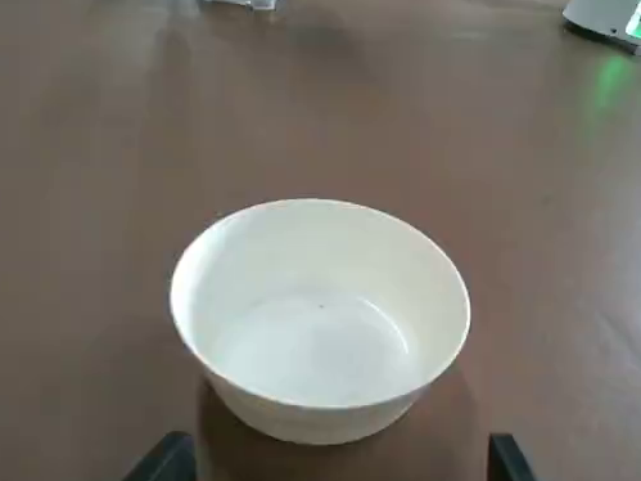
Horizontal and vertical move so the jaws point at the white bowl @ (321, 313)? Left by 1.8 cm, up by 2.1 cm.
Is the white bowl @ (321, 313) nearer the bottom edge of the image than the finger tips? No.
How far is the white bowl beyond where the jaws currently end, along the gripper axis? 9.7 cm.
